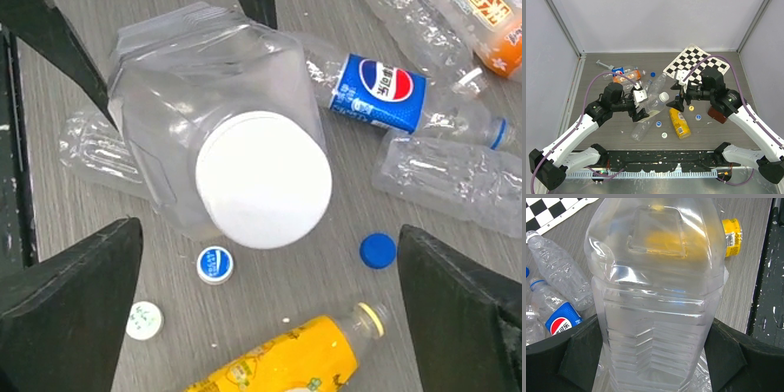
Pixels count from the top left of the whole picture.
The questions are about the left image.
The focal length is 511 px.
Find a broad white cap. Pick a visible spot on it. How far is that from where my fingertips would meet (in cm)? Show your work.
Where the fingertips would meet: at (265, 233), depth ≈ 14.9 cm
Broad white cap: at (263, 179), depth ≈ 15.4 cm
Ahead = object depth − fingertip depth = 15.4 − 14.9 = 0.5 cm
Right of the fingertips ≈ -0.1 cm
Down from the fingertips ≈ -1.6 cm
Straight-line distance = √(ahead² + right² + down²) = √(0.5² + (-0.1)² + (-1.6)²) = 1.7 cm
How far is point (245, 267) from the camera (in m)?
0.44
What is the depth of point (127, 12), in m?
0.51
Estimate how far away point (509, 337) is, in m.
0.08
